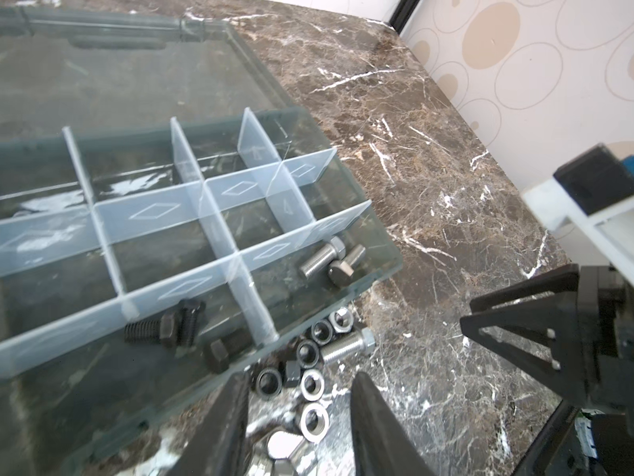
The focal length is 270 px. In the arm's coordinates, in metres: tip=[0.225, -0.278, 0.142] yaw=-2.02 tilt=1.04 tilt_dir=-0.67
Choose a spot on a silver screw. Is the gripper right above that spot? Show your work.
Silver screw: at (331, 252)
Going straight down, the gripper lands at: (234, 401)
Gap right in the image ≈ 0.077 m
Gap up in the image ≈ 0.119 m
Image right, in the arm's axes = (cos(yaw), sin(yaw)) = (cos(-2.02), sin(-2.02)) = (-0.434, -0.901)
Image up, in the arm's axes = (-sin(yaw), cos(yaw)) = (0.901, -0.434)
Move = gap right × image right + gap up × image up = 0.077 × (-0.434, -0.901) + 0.119 × (0.901, -0.434) = (0.074, -0.121) m
New position = tip + move = (0.225, -0.278) + (0.074, -0.121) = (0.299, -0.399) m
Length of the move = √(0.074² + (-0.121)²) = 0.142 m
Lined up (within 0.02 m)? 0.142 ≥ 0.02, so no
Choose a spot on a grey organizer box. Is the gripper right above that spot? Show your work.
Grey organizer box: at (81, 227)
Going straight down, the gripper lands at: (234, 401)
Gap right in the image ≈ -0.121 m
Gap up in the image ≈ 0.095 m
Image right, in the arm's axes = (cos(yaw), sin(yaw)) = (cos(-2.02), sin(-2.02)) = (-0.434, -0.901)
Image up, in the arm's axes = (-sin(yaw), cos(yaw)) = (0.901, -0.434)
Move = gap right × image right + gap up × image up = -0.121 × (-0.434, -0.901) + 0.095 × (0.901, -0.434) = (0.138, 0.068) m
New position = tip + move = (0.225, -0.278) + (0.138, 0.068) = (0.363, -0.210) m
Length of the move = √(0.138² + 0.068²) = 0.154 m
Lined up (within 0.02 m)? 0.154 ≥ 0.02, so no
